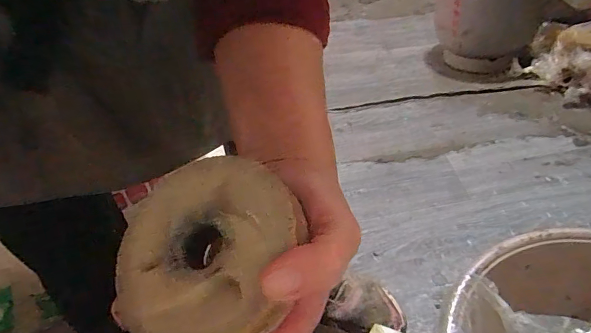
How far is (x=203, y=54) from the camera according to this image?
1.373 feet

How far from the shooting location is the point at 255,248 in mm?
175

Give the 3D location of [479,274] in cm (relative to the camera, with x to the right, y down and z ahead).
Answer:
(17.2, 10.0, 35.5)

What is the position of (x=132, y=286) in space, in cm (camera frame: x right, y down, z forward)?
(-7.6, 5.6, 19.0)

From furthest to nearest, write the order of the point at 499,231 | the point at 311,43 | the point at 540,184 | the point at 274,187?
the point at 540,184
the point at 499,231
the point at 311,43
the point at 274,187

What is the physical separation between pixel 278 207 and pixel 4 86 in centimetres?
31.8

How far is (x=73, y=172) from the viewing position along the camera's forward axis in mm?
387

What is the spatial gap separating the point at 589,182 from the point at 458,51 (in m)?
0.54

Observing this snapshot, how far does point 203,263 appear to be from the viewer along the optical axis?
18.3 centimetres

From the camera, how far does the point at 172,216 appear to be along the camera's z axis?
201 mm

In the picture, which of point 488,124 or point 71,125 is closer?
point 71,125

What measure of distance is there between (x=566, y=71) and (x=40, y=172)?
1215mm

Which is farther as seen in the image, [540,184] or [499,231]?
[540,184]

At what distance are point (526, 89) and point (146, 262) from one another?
1172 millimetres

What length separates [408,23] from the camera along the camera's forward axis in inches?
64.94

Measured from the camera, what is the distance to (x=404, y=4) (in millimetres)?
1869

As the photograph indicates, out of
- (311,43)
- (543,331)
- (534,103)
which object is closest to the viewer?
(311,43)

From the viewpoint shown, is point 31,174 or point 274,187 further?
point 31,174

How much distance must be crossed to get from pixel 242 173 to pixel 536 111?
3.438 feet

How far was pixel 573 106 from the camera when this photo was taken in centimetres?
94.3

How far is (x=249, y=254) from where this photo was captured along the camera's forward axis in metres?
0.17

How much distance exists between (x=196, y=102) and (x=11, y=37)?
0.16m

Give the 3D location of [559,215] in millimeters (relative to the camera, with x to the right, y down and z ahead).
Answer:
(510, 95, 726)
